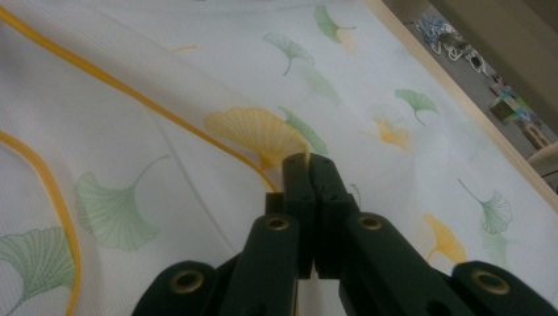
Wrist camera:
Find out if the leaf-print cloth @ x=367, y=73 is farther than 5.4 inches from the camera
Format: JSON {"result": true}
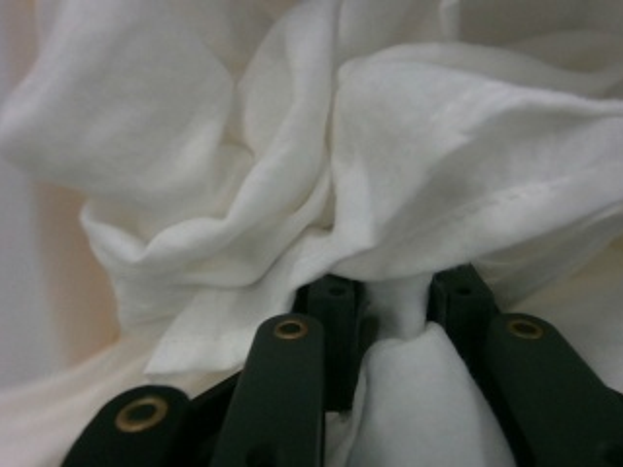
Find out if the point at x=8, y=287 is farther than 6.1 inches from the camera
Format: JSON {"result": true}
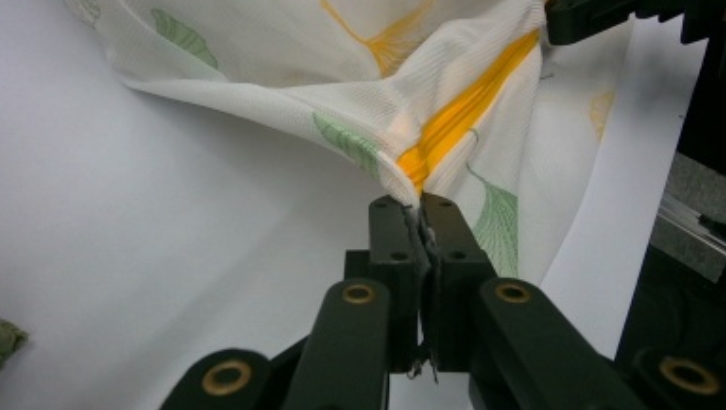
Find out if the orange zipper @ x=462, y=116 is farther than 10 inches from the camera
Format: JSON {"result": false}
